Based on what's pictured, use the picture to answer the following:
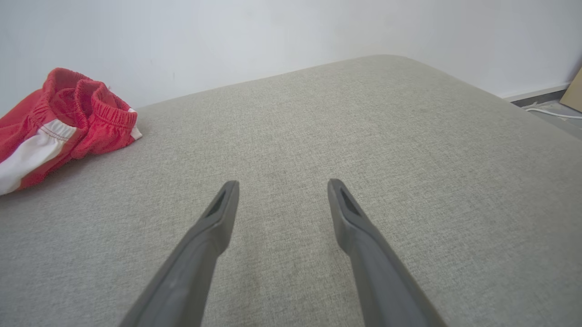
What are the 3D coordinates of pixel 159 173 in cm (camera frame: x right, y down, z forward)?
(-11.4, -0.7, 18.9)

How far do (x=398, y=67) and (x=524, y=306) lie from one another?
319 millimetres

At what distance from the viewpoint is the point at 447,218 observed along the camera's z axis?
0.135 m

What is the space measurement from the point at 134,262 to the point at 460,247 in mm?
193

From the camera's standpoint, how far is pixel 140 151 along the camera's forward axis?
21.8 centimetres

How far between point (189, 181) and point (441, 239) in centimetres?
17.9

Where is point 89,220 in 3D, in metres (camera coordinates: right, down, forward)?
(-0.154, 0.029, 0.163)

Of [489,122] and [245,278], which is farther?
[489,122]

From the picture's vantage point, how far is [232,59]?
1.536 feet

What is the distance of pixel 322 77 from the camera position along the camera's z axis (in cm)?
31.4

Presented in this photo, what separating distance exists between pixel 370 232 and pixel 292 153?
0.404 ft

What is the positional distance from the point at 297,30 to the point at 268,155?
1.297 ft

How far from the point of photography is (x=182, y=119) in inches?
10.24

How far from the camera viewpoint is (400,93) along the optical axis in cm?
25.1

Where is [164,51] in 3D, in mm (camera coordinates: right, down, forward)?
(-258, -262, 437)

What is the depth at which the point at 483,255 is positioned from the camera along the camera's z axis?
0.387ft

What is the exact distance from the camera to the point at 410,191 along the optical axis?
15.1 cm

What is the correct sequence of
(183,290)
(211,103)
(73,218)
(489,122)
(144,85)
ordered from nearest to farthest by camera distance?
(183,290), (73,218), (489,122), (211,103), (144,85)

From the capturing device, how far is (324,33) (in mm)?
469

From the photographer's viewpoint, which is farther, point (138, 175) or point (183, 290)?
point (138, 175)

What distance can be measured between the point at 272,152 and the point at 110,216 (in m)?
0.133

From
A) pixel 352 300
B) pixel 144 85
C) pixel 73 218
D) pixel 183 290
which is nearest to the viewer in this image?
pixel 183 290

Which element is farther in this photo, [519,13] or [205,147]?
[519,13]
